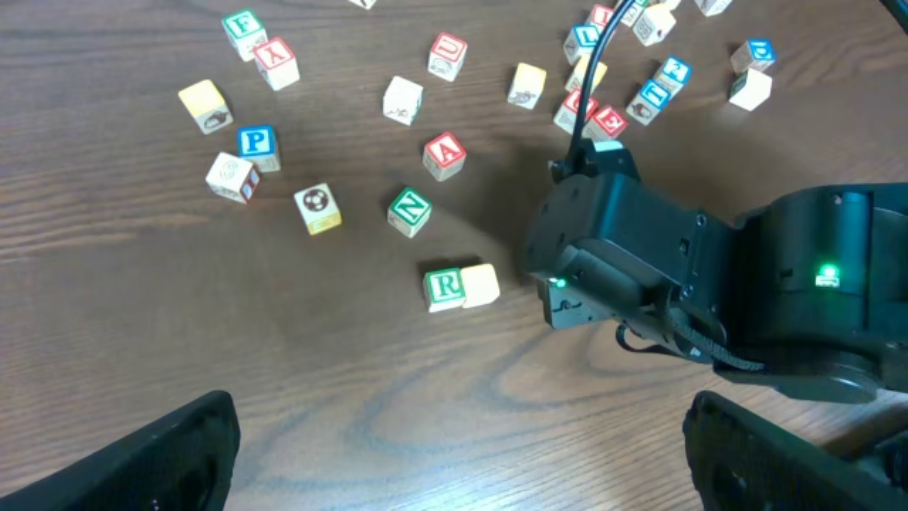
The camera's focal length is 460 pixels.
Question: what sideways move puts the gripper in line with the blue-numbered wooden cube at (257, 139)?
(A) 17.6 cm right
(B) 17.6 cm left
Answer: (B) 17.6 cm left

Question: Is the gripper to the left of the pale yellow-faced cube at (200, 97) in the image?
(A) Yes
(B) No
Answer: (B) No

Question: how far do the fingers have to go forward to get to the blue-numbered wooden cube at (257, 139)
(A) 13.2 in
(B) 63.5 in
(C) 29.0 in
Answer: (A) 13.2 in

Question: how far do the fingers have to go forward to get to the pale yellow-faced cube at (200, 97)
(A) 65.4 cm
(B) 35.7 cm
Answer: (B) 35.7 cm

